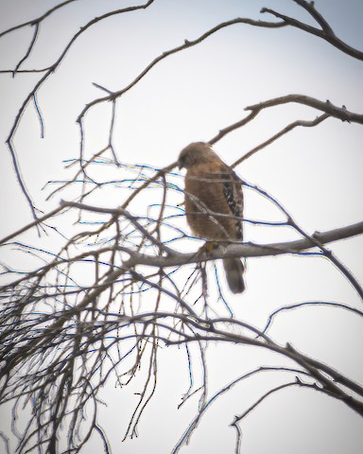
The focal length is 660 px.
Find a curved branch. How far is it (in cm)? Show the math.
Pixel: (281, 134)
Edges: (231, 165), (327, 113)
Size in the image = sqrt((327 - 231)^2 + (165 - 113)^2) = 109 px
Physical size ≈ 29.0 cm
Depth = focal length * physical size / size in the image = 660 * 29.0 / 109 = 175.6 cm
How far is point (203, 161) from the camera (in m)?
2.531
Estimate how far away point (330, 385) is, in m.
1.517
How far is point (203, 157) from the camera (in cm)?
253.7
